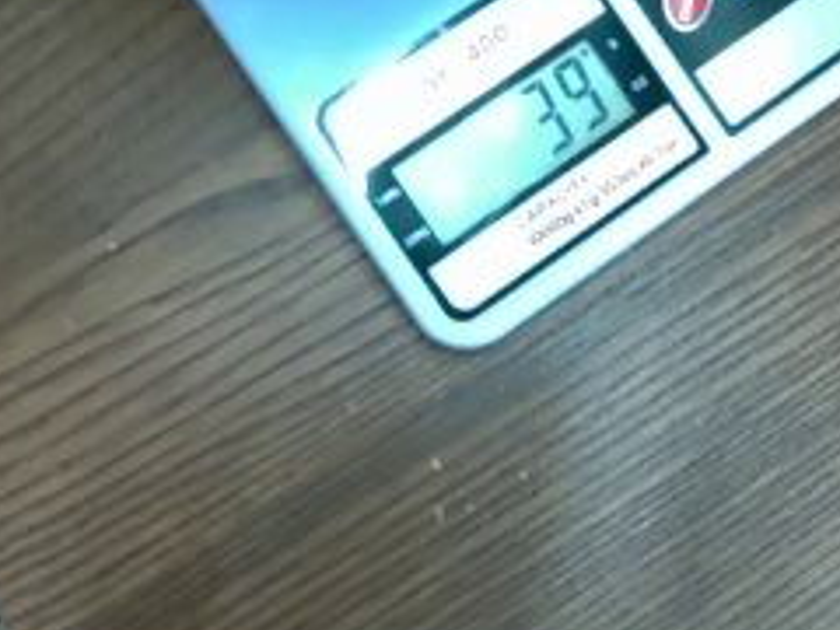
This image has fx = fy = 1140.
### The display at pixel (544, 120) — how wide is it in reality, in millimeters?
20 mm

### Next: overall length of the display at pixel (544, 120). Measure in millimeters.
51 mm

### What distance is the display at pixel (544, 120) from the camera at, in millimeters?
247 mm

### What is the true 3D distance from the display at pixel (544, 120) to the white scale at pixel (537, 29), in millimeters?
20 mm

